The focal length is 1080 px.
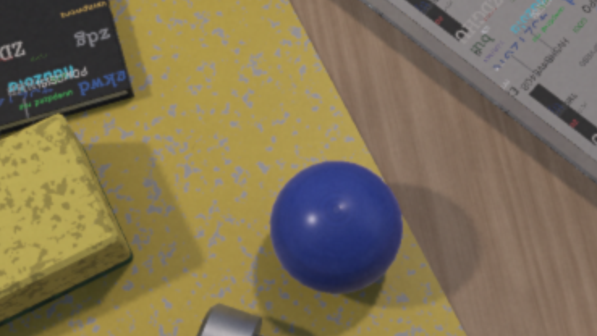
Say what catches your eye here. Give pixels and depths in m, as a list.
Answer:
- ball (335, 226): 0.379 m

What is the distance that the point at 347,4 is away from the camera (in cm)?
45.9

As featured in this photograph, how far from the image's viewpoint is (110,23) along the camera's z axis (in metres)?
0.446

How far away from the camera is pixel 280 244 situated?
391mm

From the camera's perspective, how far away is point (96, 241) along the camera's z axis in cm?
39.1

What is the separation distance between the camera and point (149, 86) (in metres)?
0.449

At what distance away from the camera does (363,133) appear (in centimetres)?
44.2
